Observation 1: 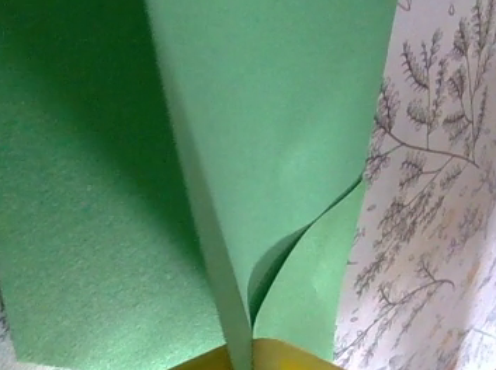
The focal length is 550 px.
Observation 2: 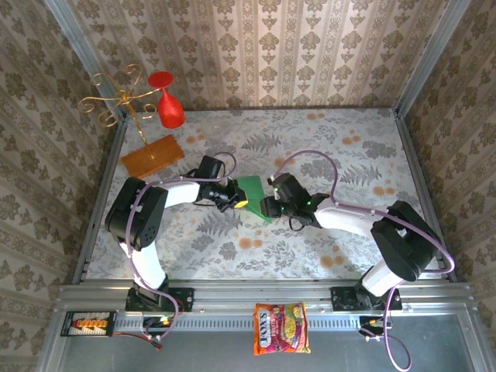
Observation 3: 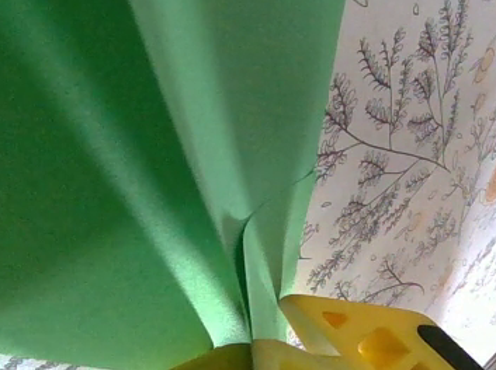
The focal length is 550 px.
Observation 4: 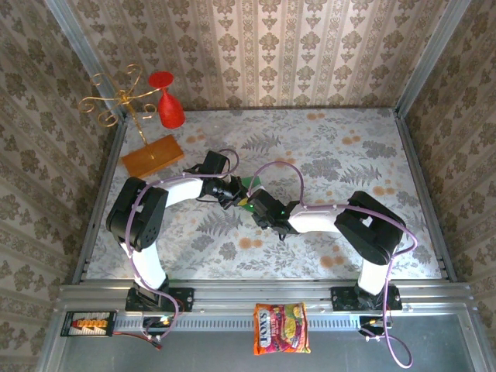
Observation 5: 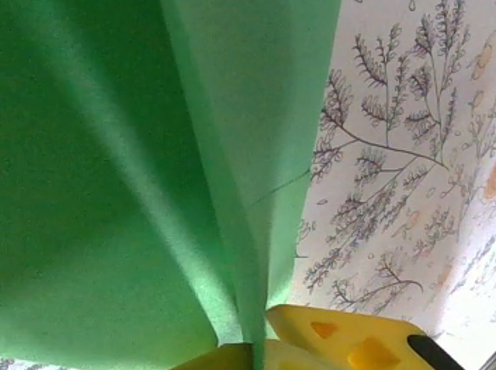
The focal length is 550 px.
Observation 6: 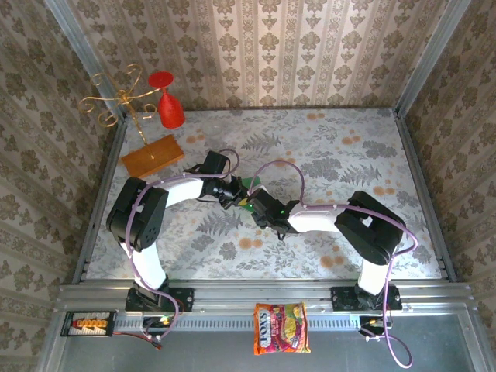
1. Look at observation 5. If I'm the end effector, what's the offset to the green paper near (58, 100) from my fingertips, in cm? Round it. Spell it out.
left: three centimetres; up: four centimetres; forward: one centimetre
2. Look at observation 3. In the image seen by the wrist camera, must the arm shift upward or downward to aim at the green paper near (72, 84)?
up
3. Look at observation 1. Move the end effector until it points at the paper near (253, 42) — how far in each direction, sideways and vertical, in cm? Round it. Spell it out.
left: zero centimetres; up: five centimetres
